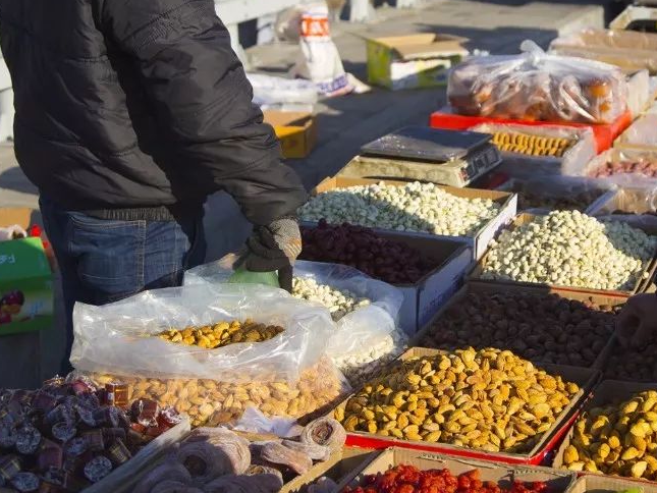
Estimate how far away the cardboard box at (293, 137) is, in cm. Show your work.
Endpoints: (264, 117), (316, 117)
Actual size ≈ 26.4 cm
Size in the image = 316 - 264 = 52 px
Focal length ≈ 1250 px
Depth = focal length * actual size / size in the image = 1250 * 26.4 / 52 = 634.6 cm
